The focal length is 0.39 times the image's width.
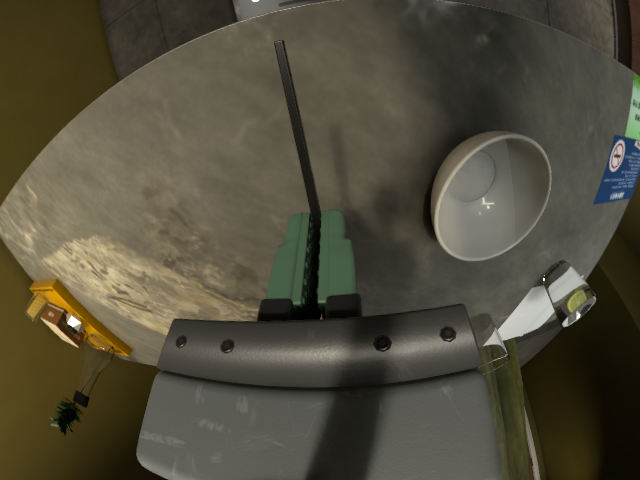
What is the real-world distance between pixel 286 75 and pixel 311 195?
2.07 inches

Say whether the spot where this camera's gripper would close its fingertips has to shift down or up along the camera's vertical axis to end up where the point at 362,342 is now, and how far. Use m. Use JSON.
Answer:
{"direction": "down", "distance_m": 0.026}

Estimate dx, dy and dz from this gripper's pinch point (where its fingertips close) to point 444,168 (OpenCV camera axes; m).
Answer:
(0.083, -0.048, 0.017)

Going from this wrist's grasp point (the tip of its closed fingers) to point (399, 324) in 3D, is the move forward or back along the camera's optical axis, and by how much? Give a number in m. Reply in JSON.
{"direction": "back", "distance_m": 0.070}

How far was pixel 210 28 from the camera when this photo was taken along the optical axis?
1.941ft

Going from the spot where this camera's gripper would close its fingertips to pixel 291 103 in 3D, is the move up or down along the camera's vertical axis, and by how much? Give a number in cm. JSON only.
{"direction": "up", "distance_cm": 5.0}

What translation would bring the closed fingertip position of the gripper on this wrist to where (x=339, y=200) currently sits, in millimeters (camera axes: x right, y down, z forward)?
(16, -34, 84)

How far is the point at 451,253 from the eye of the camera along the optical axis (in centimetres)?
18.2

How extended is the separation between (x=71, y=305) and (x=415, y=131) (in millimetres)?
678

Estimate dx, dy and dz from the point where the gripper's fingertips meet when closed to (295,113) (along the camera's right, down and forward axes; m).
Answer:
(-0.010, -0.047, -0.046)

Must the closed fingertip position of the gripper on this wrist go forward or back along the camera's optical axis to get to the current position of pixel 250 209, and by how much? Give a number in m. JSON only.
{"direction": "forward", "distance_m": 0.089}

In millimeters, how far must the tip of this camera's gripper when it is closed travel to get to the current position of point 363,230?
114

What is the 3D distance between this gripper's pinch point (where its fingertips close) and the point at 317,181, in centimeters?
8.6

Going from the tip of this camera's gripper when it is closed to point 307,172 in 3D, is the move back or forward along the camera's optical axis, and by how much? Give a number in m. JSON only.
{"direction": "back", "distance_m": 0.029}

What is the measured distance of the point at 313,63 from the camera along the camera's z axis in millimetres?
141

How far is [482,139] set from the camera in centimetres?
12.5

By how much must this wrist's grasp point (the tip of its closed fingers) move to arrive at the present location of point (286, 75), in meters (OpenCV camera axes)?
(-0.013, -0.059, -0.056)

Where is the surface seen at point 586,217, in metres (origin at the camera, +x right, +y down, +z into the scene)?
(0.402, -0.034, 0.219)

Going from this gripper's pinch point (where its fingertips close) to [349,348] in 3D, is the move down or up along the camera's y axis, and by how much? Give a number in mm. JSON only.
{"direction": "down", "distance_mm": 28}
